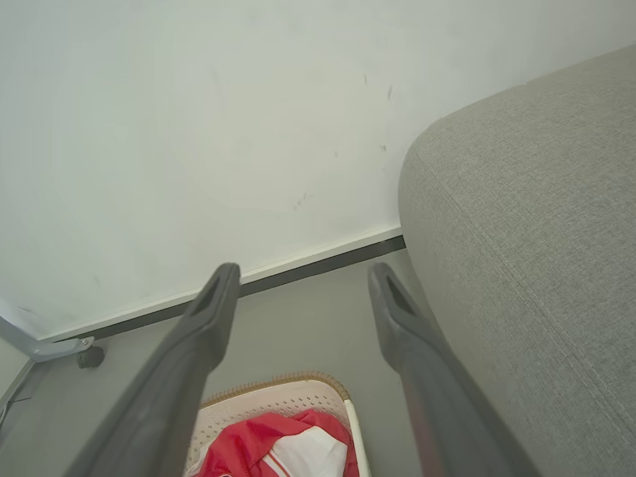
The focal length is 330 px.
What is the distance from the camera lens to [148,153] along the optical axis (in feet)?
2.032

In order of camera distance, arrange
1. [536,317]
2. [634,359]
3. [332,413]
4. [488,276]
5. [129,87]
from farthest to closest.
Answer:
[129,87]
[332,413]
[488,276]
[536,317]
[634,359]

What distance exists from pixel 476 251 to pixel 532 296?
0.233ft

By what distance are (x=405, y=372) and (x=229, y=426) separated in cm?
48.7

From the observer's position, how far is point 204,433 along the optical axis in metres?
0.477

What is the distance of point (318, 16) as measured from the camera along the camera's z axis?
19.97 inches

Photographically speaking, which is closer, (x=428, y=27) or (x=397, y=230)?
(x=428, y=27)

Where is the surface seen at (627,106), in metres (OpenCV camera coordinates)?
(0.279, -0.120, 0.288)

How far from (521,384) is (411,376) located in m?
0.206

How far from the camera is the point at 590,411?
171mm

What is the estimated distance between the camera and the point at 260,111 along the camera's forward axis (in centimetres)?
58.3

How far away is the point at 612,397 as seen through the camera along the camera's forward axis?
16.4cm

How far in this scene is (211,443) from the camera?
0.481 m

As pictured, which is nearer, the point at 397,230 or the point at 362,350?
the point at 362,350

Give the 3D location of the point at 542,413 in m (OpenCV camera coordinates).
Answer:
(0.148, 0.115, 0.200)

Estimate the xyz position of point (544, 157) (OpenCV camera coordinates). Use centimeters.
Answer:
(20.2, -7.3, 29.1)

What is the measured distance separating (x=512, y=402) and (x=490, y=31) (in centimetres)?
54.8

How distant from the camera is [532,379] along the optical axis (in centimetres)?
21.2

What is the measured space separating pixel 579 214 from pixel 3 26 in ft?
2.632

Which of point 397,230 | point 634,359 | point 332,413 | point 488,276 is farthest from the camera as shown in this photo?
point 397,230

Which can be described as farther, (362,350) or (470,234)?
(362,350)

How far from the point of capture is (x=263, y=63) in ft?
1.778

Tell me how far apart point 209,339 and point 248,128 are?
571mm
